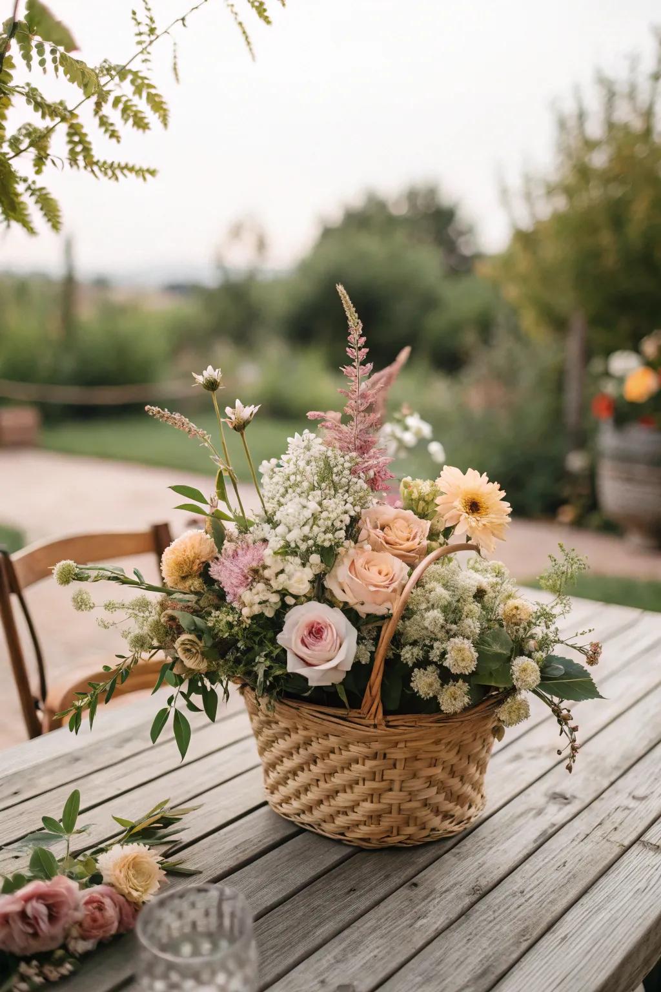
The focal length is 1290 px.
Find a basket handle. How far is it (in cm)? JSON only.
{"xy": [388, 633], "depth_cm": 121.9}
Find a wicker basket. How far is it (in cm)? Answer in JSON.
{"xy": [376, 761], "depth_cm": 126.9}
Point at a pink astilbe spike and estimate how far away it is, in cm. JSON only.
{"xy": [359, 409], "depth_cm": 131.2}
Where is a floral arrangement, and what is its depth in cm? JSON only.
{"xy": [340, 580], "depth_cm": 125.1}
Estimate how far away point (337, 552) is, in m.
1.262
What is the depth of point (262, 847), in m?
1.335
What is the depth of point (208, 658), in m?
1.270
